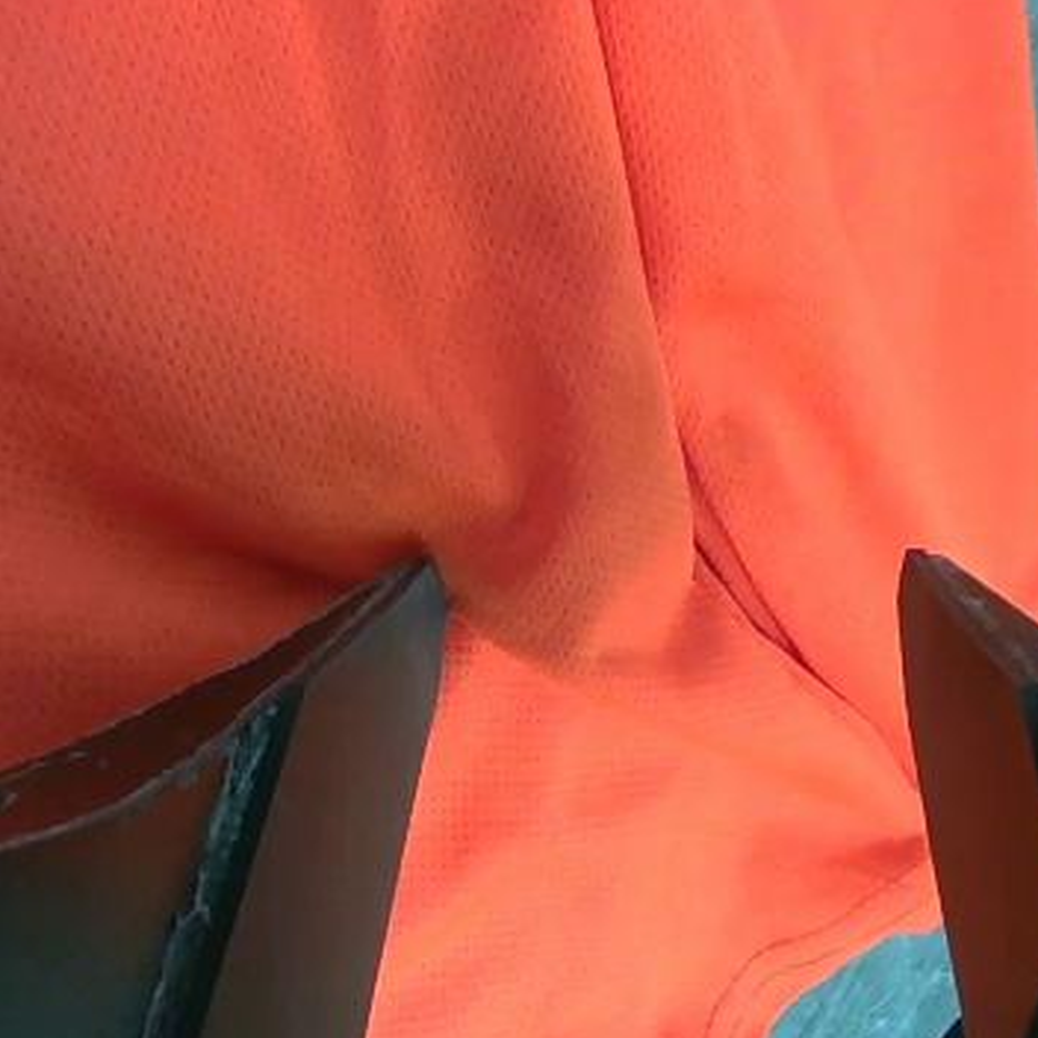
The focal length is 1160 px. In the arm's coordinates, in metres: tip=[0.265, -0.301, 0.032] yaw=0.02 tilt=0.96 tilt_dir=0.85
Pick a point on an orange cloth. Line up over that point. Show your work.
Orange cloth: at (287, 160)
Where the gripper would land: (623, 574)
Gap right in the picture: about -0.039 m
Gap up in the picture: about 0.054 m
Picture right, in the arm's axes = (cos(yaw), sin(yaw)) = (cos(0.02), sin(0.02)) = (1.000, 0.020)
Picture up, in the arm's axes = (-sin(yaw), cos(yaw)) = (-0.020, 1.000)
Move = gap right * picture right + gap up * picture up = -0.039 * (1.000, 0.020) + 0.054 * (-0.020, 1.000) = (-0.040, 0.053) m
New position = tip + move = (0.265, -0.301) + (-0.040, 0.053) = (0.225, -0.248) m
Distance to move = sqrt((-0.040)^2 + 0.053^2) = 0.066 m
Lined up to begin with (within 0.02 m)? 0.066 >= 0.02, so no
